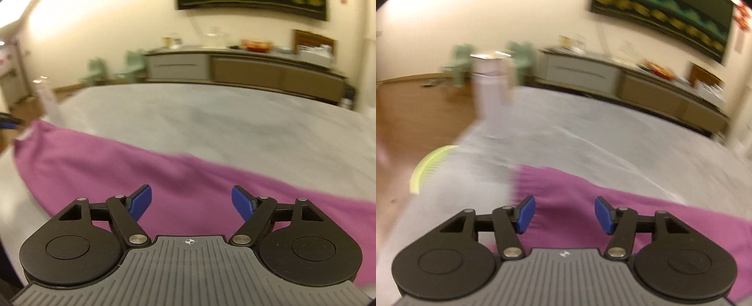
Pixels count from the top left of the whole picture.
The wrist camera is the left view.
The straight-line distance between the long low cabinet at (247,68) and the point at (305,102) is 975 mm.
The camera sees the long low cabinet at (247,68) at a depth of 1287 mm.
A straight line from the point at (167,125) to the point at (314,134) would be 364 mm long.
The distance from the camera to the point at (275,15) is 1158 mm.
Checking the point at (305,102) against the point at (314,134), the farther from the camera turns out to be the point at (305,102).
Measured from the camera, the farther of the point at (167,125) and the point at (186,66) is the point at (186,66).
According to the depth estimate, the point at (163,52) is 1485 mm from the camera.
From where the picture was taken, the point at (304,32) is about 1126 mm away.
